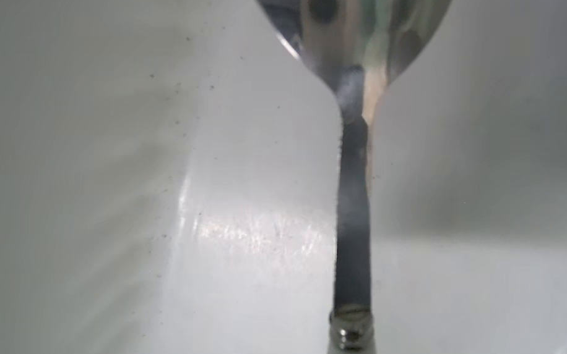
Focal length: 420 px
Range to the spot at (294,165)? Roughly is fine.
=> 12 cm
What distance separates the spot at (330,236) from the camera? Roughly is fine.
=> 13 cm
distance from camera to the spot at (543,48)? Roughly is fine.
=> 10 cm
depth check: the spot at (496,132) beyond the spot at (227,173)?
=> No
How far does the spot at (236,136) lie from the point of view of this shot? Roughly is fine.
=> 12 cm
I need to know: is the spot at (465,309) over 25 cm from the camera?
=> No
